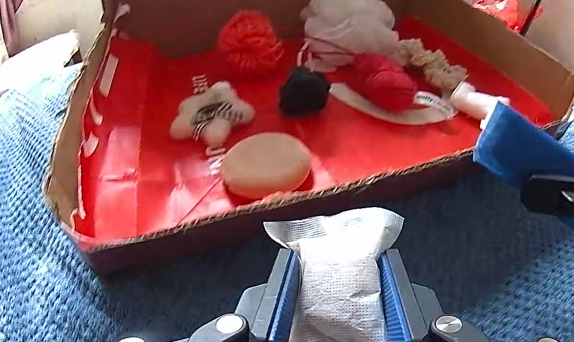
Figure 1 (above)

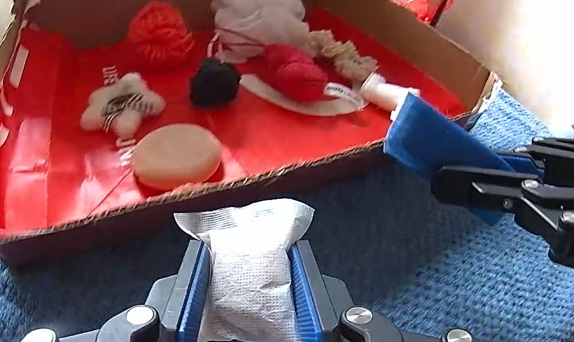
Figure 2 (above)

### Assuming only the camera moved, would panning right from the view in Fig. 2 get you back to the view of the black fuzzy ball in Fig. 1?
No

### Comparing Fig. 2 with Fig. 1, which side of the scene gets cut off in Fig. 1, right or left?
Right

